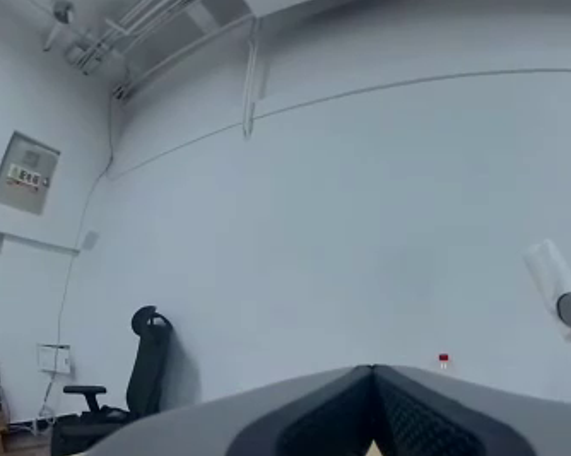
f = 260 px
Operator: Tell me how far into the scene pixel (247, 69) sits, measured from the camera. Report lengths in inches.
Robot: It's about 62.9 in away.
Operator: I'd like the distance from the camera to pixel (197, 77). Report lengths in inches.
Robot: Roughly 79.1 in.
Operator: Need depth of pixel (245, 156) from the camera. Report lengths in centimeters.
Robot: Looks like 141.4 cm.
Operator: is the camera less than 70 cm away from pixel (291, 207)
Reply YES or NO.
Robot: NO.
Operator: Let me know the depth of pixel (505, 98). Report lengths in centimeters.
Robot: Somewhere near 77.7 cm.
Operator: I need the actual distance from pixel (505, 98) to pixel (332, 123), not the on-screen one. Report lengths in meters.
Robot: Just about 0.801 m.
